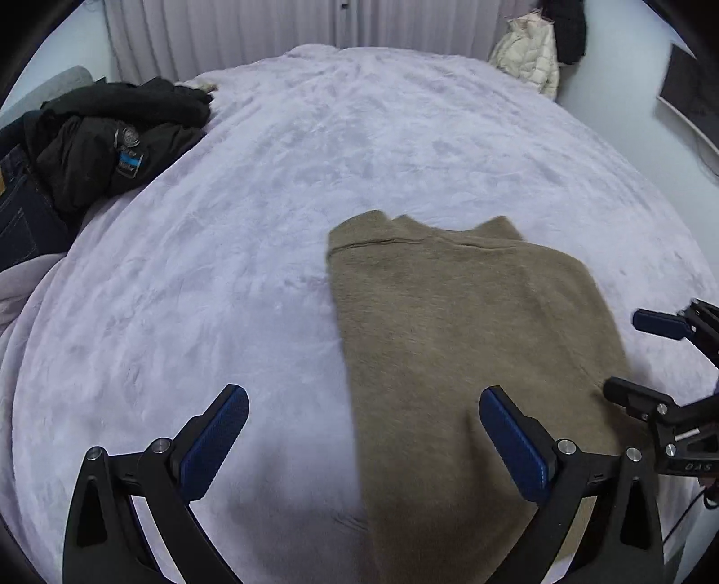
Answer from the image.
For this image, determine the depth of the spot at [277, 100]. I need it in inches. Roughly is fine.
about 18 in
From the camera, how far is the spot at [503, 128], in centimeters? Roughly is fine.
about 38 cm
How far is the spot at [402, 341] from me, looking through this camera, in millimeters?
about 168 mm
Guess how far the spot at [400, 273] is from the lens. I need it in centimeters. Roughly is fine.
about 20 cm
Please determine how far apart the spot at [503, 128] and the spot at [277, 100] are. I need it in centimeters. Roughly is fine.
about 46 cm
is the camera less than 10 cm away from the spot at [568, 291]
nope
